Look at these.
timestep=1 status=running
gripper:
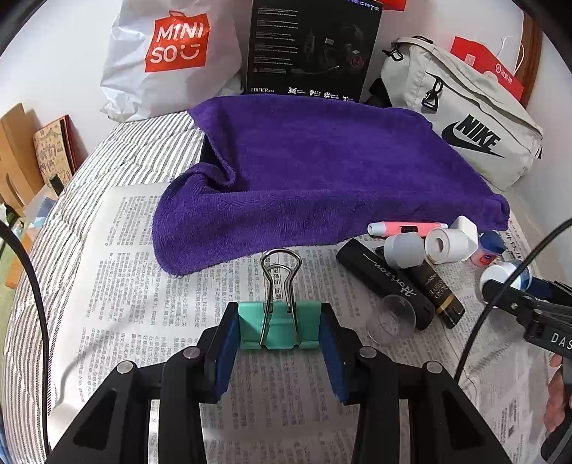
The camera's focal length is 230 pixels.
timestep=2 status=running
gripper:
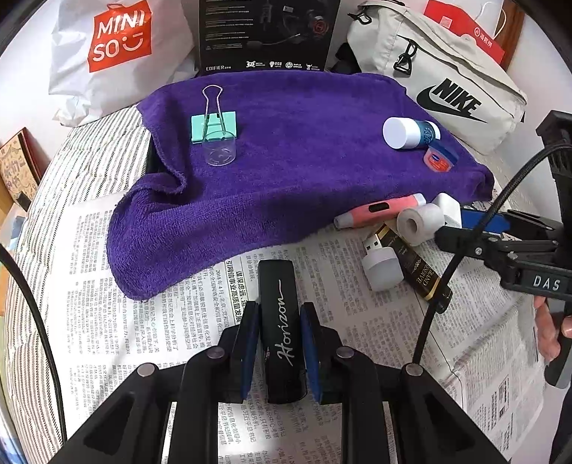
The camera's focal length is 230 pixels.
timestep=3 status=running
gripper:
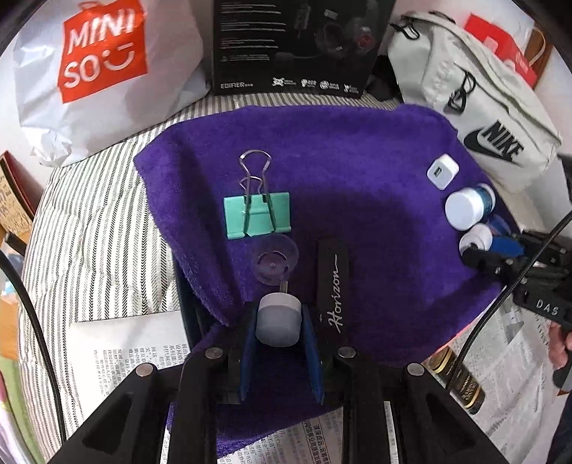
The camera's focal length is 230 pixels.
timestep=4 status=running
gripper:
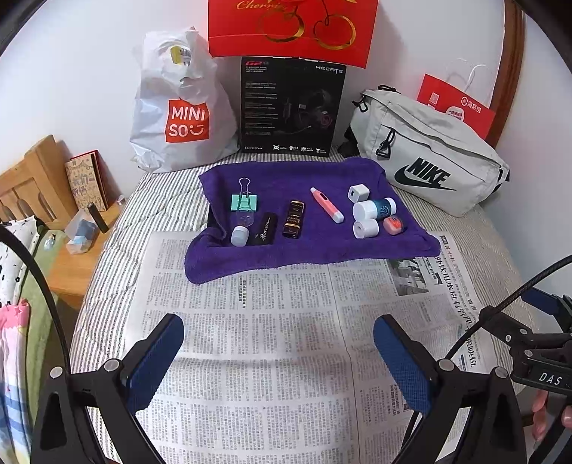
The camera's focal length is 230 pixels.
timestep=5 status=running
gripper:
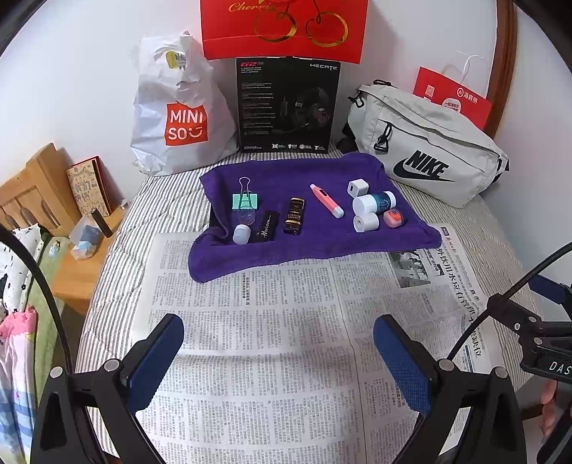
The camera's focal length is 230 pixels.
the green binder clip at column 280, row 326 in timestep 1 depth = 10.4 centimeters
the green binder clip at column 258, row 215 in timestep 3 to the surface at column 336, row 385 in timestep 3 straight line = 10.7 centimeters
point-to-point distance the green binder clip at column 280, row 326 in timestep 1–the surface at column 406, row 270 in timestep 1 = 10.0 centimeters
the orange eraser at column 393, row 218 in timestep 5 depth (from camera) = 35.8 centimeters
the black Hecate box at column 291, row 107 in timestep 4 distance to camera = 43.8 centimeters
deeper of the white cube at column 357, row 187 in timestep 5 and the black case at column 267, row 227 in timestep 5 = the white cube
